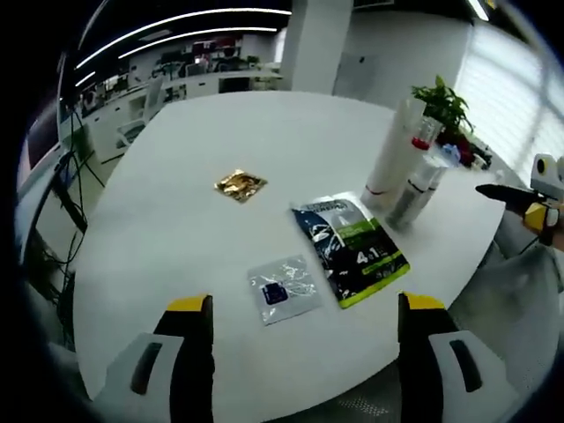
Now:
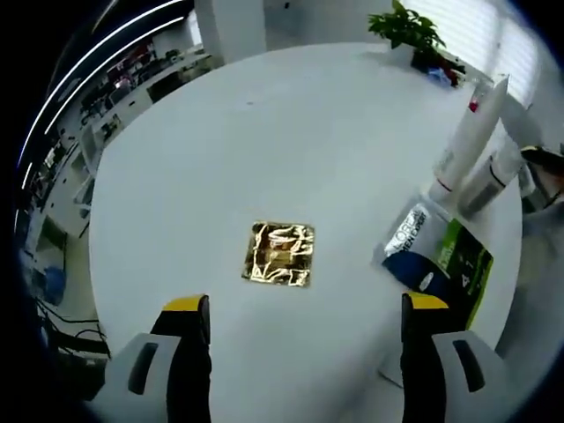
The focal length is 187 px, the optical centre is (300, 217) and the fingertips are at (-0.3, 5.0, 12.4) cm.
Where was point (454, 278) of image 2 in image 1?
[350, 250]
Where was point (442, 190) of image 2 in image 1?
[367, 193]
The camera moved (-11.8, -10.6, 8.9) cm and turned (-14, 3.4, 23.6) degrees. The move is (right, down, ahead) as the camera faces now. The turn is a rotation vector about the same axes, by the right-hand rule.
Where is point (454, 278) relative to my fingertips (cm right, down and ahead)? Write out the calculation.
Same point in image 1: (350, 250)
Lens distortion: too large to triangulate
Estimated depth ≈ 14.3 cm
Right of the camera ≈ 16.8 cm
Down from the camera ≈ 6.7 cm
Offset = (right, down, depth) - fingertips = (16.8, 6.7, 14.3) - (-0.3, 5.0, 12.4) = (17.1, 1.7, 1.9) cm
Would closing now pinch that exact spot? no
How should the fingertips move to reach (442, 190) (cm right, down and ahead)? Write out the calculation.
Same point in image 1: (367, 193)
Lens distortion: too large to triangulate
Estimated depth ≈ 17.3 cm
Right of the camera ≈ 17.0 cm
Down from the camera ≈ -3.1 cm
Offset = (right, down, depth) - fingertips = (17.0, -3.1, 17.3) - (-0.3, 5.0, 12.4) = (17.3, -8.1, 4.9) cm
Would closing now pinch that exact spot? no
